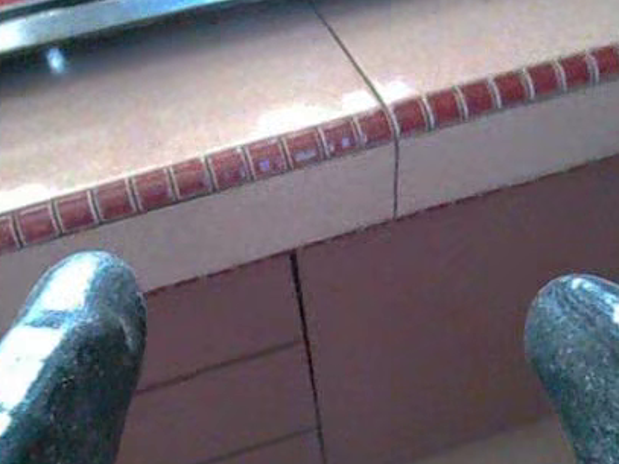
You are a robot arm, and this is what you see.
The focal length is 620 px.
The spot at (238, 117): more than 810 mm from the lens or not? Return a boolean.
false
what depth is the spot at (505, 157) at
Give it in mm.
354 mm
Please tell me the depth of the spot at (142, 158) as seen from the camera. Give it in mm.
314 mm
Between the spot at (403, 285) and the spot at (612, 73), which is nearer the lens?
the spot at (612, 73)
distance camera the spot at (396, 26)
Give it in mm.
377 mm
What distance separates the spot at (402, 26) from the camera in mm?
377 mm
